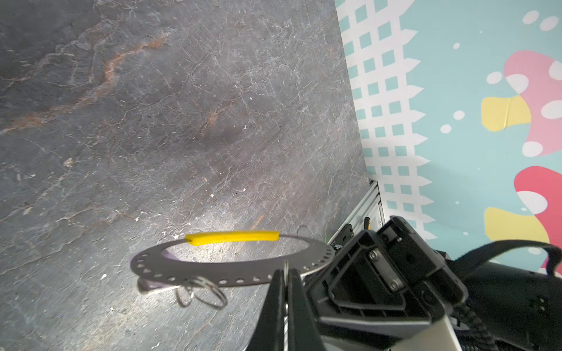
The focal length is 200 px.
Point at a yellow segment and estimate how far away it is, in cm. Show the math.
Location: (504, 111)
Endpoints: (505, 98), (507, 126)
Size in the image = sqrt((507 - 505)**2 + (126 - 98)**2) = 28 px
True size ~ 5.6 cm
Distance from the camera = focal length * true size / size in the image = 200 * 5.6 / 28 = 40.0 cm
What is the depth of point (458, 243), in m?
0.568
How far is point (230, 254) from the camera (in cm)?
30.0
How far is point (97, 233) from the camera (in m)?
0.199
